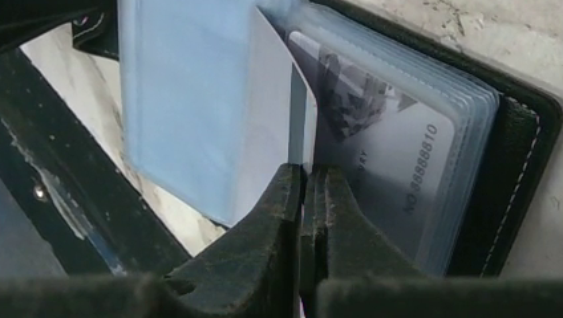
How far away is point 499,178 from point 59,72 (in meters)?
0.237

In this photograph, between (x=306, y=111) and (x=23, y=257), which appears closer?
(x=306, y=111)

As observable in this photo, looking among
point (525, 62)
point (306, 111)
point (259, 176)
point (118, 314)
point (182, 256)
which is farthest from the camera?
point (182, 256)

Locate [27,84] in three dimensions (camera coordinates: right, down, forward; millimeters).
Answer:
(-142, -43, 336)

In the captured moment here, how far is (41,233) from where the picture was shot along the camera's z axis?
392 millimetres

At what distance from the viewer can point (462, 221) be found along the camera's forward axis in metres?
0.139

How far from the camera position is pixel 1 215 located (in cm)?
45.5

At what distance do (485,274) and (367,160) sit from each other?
40 mm

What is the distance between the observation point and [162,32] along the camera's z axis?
0.195m

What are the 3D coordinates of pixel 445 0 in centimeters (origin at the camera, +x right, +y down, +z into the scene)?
(3.7, -3.6, 12.4)

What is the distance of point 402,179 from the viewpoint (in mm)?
137

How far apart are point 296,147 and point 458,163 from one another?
0.049 m

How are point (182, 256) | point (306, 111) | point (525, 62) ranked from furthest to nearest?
point (182, 256) → point (306, 111) → point (525, 62)

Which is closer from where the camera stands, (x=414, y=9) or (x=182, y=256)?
(x=414, y=9)

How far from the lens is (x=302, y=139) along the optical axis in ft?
0.515

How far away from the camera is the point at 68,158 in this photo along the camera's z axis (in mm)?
326

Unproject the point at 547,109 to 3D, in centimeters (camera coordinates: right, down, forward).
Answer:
(5.5, -1.0, 11.4)

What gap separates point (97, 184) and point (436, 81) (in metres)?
0.224

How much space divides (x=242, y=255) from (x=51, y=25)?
151 mm

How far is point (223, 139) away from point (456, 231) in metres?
0.087

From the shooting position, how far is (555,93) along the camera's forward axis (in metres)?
0.113

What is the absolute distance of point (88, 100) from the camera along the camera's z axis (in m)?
0.282

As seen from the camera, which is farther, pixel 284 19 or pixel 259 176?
pixel 259 176
